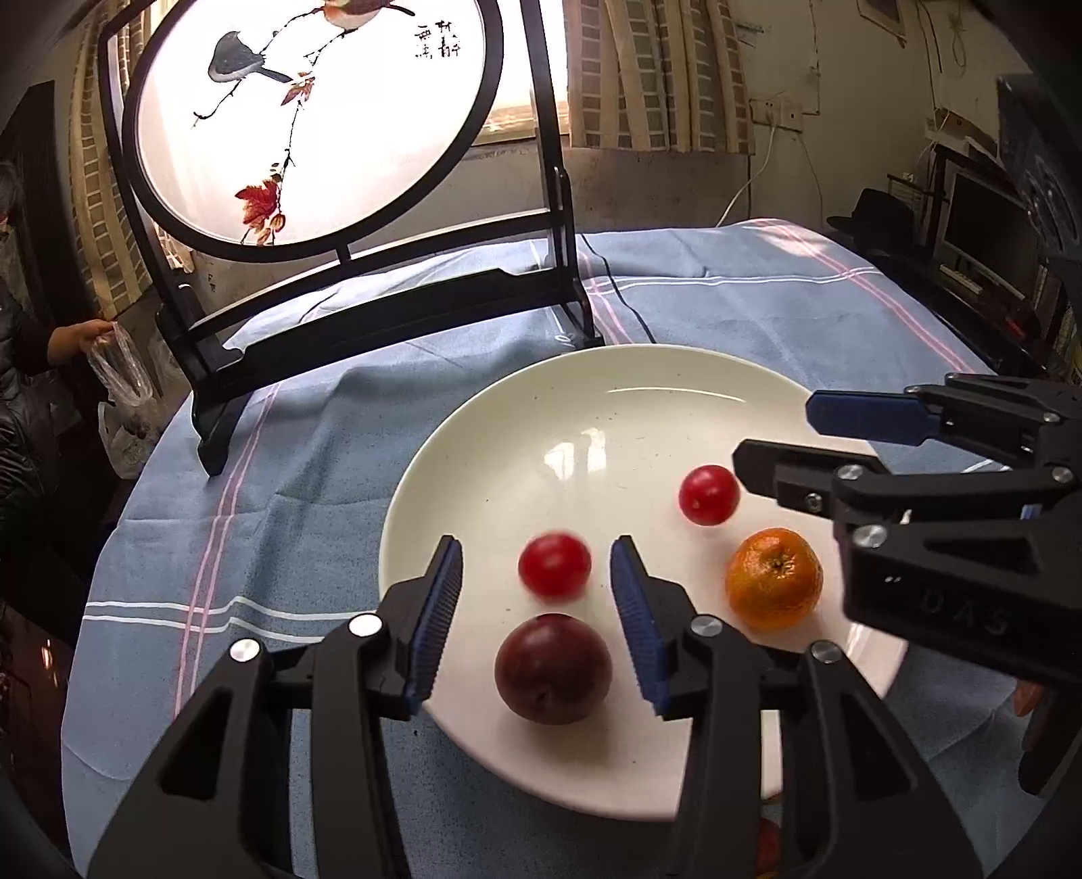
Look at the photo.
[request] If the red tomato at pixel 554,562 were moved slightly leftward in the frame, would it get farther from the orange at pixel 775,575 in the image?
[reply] Yes.
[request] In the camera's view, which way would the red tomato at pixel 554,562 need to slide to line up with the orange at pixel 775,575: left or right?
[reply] Right.
